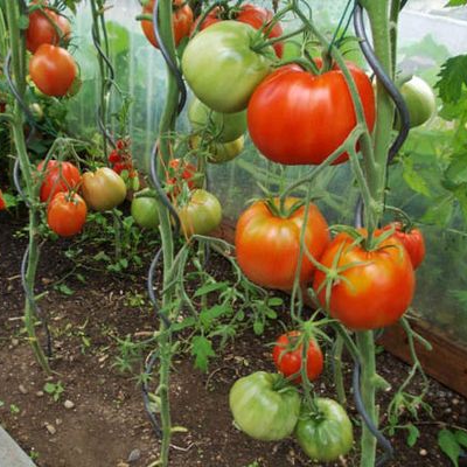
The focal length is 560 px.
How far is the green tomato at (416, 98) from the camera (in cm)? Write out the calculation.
Opposite edges: (412, 75), (425, 123)
Real size ≈ 7.2 cm
Apparent size = √((425 − 412)² + (123 − 75)²) = 50 px
Distance from the camera = focal length × real size ÷ apparent size = 560 × 7.2 ÷ 50 = 80.6 cm
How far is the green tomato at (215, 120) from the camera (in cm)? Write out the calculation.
Opposite edges: (187, 114), (247, 129)
Real size ≈ 10.9 cm
Apparent size = √((247 − 187)² + (129 − 114)²) = 62 px
Distance from the camera = focal length × real size ÷ apparent size = 560 × 10.9 ÷ 62 = 98.5 cm
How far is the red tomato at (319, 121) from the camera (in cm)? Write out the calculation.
Opposite edges: (246, 114), (375, 114)
Real size ≈ 13.9 cm
Apparent size = 375 − 246 = 129 px
Distance from the camera = focal length × real size ÷ apparent size = 560 × 13.9 ÷ 129 = 60.3 cm
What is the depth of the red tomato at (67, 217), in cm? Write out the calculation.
Opposite edges: (67, 191), (67, 237)
Real size ≈ 12.8 cm
Apparent size = 237 − 191 = 46 px
Distance from the camera = focal length × real size ÷ apparent size = 560 × 12.8 ÷ 46 = 155.8 cm
